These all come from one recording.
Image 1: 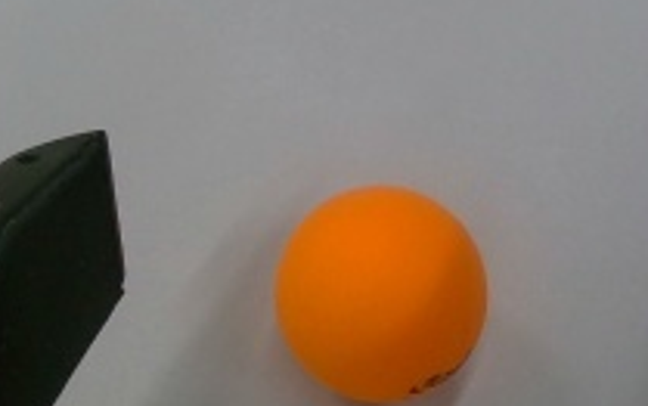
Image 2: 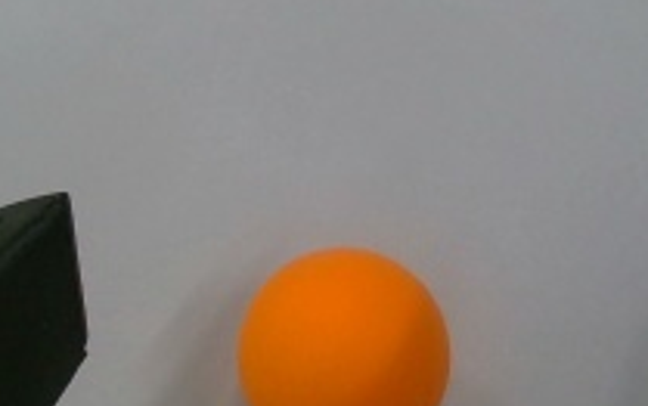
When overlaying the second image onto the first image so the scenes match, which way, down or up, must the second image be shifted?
up
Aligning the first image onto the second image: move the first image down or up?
down
